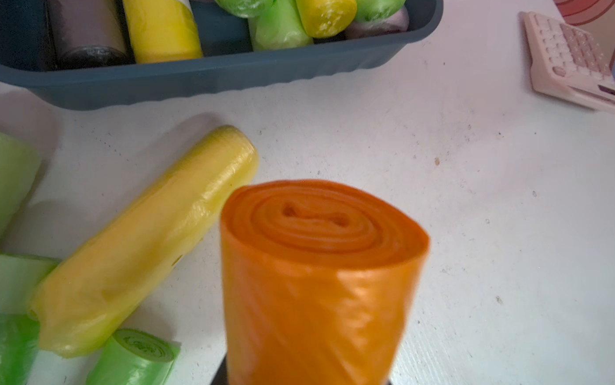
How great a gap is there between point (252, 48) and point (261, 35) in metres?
0.04

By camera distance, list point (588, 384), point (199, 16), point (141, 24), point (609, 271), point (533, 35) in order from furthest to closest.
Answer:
1. point (533, 35)
2. point (609, 271)
3. point (588, 384)
4. point (199, 16)
5. point (141, 24)

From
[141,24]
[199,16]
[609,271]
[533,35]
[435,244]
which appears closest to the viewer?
[141,24]

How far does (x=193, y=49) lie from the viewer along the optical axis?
21.3cm

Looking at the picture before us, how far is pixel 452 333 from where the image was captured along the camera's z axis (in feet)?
0.92

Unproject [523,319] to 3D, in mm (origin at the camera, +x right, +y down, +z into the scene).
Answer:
(207, 113, 305)

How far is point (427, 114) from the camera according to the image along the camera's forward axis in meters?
0.32

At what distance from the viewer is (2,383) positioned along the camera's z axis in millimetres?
154

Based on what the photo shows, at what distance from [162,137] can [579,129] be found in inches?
19.21

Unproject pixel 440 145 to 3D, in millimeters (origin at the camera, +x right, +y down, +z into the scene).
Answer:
(139, -48, 317)

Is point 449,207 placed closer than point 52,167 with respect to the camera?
No

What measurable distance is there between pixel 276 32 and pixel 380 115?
0.13 metres

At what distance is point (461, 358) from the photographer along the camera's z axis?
278 mm

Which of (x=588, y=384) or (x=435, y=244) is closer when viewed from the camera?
(x=435, y=244)

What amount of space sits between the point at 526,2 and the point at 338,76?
32.8cm

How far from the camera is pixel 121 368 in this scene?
0.17 meters

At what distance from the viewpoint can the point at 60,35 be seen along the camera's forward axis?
18.9cm

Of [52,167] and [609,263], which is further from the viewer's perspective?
[609,263]

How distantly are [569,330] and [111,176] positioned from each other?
443mm

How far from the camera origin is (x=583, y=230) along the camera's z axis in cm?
35.4

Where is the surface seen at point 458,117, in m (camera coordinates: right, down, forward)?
(0.166, -0.078, 0.331)

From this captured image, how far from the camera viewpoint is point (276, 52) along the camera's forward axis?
0.20 m

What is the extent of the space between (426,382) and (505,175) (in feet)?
0.71
